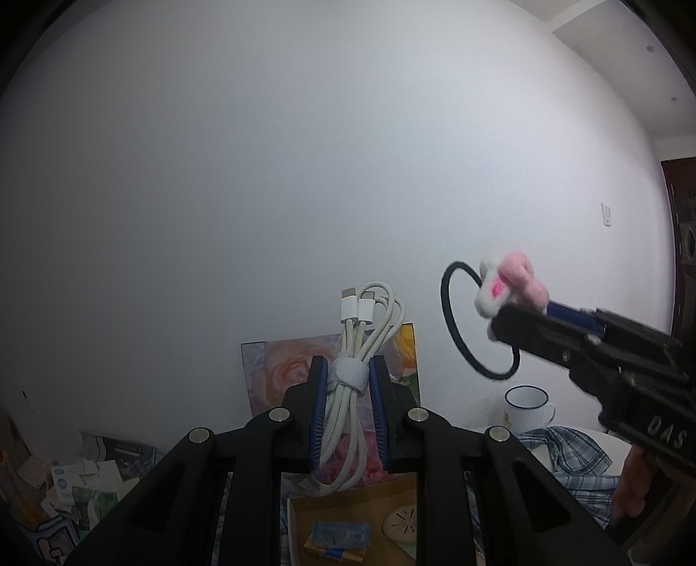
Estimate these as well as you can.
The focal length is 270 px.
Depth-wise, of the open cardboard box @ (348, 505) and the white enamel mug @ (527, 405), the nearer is the open cardboard box.
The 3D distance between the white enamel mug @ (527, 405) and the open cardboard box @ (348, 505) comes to 42 cm.
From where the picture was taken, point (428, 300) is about 48 cm away.
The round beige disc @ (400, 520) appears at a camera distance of 29 cm.
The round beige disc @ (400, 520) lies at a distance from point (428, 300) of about 39 cm.
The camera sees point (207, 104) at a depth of 37 cm.
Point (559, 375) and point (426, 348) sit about 53 cm from each other.
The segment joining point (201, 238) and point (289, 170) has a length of 19 cm.
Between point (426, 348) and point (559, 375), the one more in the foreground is point (426, 348).
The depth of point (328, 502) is 34 cm.
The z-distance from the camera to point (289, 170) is 42 cm.
